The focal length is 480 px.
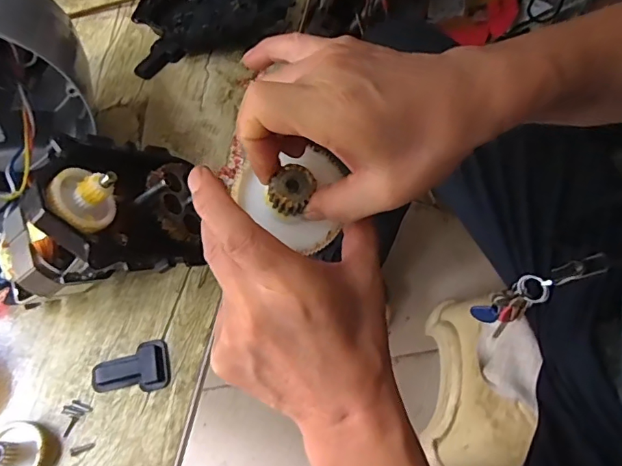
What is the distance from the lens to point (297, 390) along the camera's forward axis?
0.264 metres

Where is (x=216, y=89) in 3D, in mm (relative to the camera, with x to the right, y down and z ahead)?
(-108, -165, 529)

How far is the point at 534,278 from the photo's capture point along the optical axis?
0.529 meters

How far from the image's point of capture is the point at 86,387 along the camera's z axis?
1.292 ft

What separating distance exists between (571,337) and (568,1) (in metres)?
0.817

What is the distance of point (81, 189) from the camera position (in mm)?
315

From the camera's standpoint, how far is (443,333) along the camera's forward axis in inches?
32.37

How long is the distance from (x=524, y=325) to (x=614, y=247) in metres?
0.171

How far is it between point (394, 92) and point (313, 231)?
0.115 meters

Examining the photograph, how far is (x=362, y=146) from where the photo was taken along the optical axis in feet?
0.777

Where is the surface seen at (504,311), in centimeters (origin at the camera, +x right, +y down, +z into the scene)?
(22.2, 8.8, 56.1)

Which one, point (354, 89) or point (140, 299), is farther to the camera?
point (140, 299)

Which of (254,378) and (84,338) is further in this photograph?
(84,338)

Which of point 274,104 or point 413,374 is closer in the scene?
point 274,104

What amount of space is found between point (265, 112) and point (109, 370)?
27.2 cm

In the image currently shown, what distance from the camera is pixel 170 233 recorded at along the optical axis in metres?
0.380

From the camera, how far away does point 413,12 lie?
0.981 meters

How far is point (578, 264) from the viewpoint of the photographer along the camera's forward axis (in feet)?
1.614

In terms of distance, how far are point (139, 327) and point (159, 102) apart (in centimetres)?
25.2

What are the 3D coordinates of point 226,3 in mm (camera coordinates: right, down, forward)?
(-102, -278, 550)

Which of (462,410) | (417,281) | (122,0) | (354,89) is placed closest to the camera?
(354,89)

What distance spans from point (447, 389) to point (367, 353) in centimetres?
53.6

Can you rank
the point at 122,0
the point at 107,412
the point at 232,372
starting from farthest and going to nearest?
the point at 122,0 > the point at 107,412 > the point at 232,372
